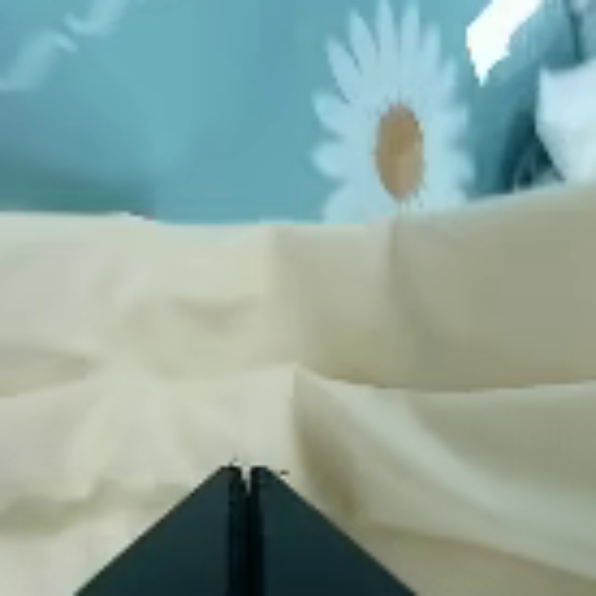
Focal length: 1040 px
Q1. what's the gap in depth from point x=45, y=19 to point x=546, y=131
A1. Approximately 0.248 m

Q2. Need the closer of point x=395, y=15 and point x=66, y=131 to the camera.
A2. Point x=66, y=131

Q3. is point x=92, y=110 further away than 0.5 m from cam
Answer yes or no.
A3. No

